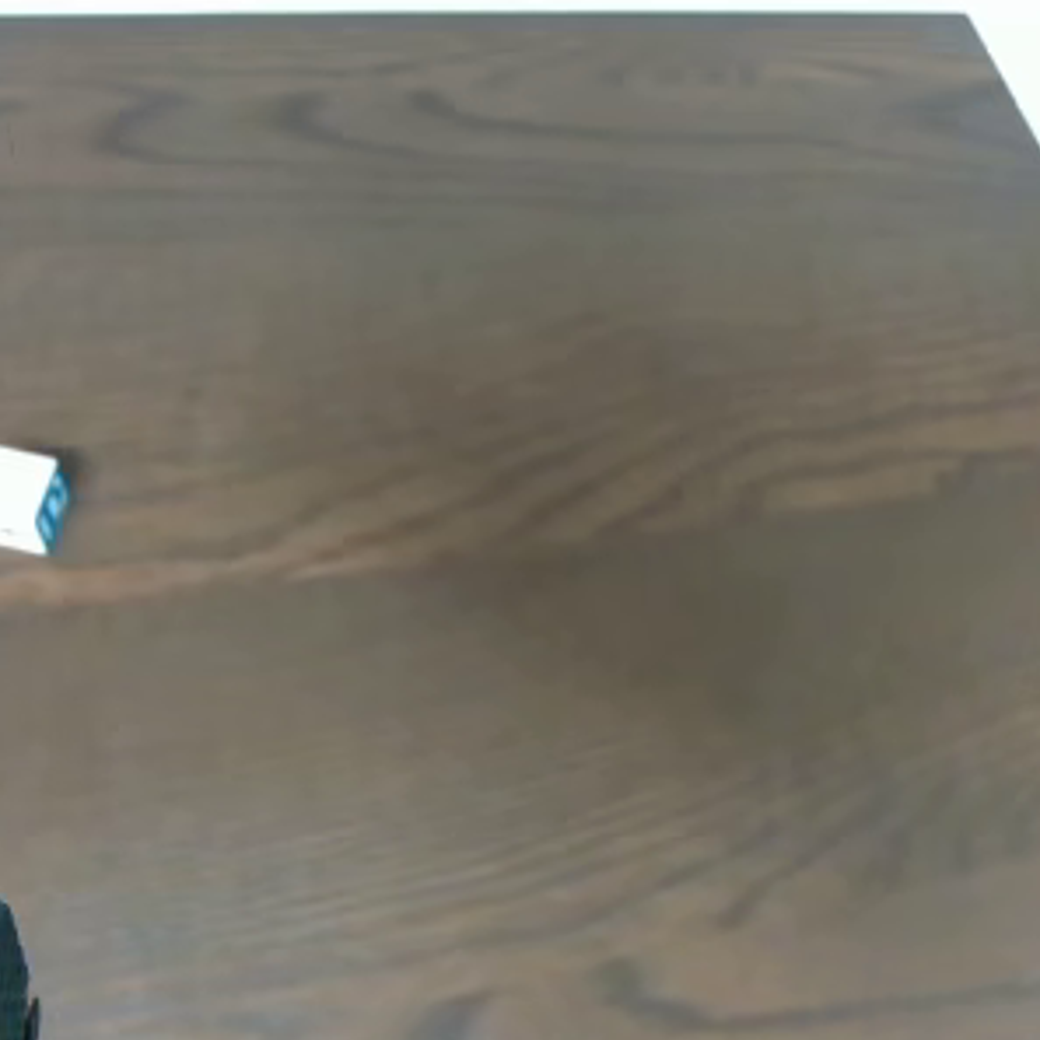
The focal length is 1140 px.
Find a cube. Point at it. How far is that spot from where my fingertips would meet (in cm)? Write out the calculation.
Where the fingertips would meet: at (554, 981), depth ≈ 9.5 cm
Cube: at (12, 502), depth ≈ 44.6 cm
Forward = object depth - fingertip depth = 44.6 - 9.5 = 35.1 cm
Right of the fingertips ≈ -21.4 cm
Down from the fingertips ≈ -5.9 cm
Distance = √(forward² + right² + down²) = √(35.1² + (-21.4)² + (-5.9)²) = 41.5 cm
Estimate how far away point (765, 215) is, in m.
0.633
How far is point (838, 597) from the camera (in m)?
0.532
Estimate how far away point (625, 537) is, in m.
0.525
